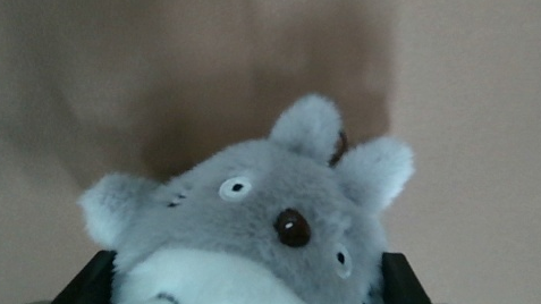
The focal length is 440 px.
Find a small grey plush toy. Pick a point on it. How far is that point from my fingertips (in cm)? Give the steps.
Where the fingertips would meet: at (251, 277), depth ≈ 16.4 cm
Small grey plush toy: at (248, 262), depth ≈ 11.1 cm
Ahead = object depth - fingertip depth = 11.1 - 16.4 = -5.3 cm
Right of the fingertips ≈ 0.3 cm
Down from the fingertips ≈ -2.4 cm
Total distance = √(ahead² + right² + down²) = √((-5.3)² + 0.3² + (-2.4)²) = 5.8 cm
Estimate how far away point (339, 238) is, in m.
0.125
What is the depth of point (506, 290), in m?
0.215
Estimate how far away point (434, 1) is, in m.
0.141
